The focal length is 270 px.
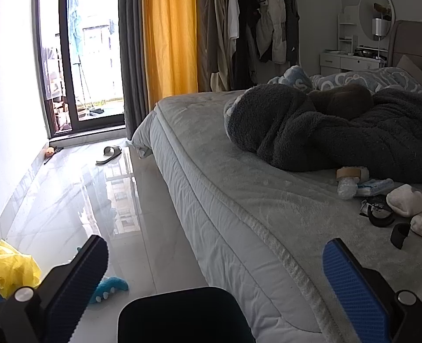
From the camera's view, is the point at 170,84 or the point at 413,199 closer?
the point at 413,199

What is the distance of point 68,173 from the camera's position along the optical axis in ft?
5.330

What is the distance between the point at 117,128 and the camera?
7.210 ft

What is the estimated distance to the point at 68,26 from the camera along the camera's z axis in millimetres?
1839

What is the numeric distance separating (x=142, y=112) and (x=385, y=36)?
89.54 inches

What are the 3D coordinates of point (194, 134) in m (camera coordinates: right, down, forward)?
(-0.052, -0.115, 0.825)

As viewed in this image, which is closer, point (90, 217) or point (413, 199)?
point (413, 199)

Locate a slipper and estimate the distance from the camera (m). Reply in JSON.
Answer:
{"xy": [109, 154], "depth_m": 1.823}

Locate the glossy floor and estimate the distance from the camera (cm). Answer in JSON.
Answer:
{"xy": [70, 205], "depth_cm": 127.2}

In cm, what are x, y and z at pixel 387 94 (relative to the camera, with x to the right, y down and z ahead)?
(54.3, -23.4, 68.1)

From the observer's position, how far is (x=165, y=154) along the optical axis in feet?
3.206

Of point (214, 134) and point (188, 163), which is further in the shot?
point (214, 134)

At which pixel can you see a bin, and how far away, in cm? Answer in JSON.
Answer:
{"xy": [185, 338], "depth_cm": 52.4}

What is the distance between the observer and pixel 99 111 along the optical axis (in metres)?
2.319

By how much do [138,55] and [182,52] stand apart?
35.3 centimetres

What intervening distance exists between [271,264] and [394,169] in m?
0.378

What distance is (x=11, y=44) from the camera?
4.122ft

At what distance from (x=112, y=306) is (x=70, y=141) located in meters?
1.751

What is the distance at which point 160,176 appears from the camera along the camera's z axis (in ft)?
5.035

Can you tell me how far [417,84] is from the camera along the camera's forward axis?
1351 millimetres
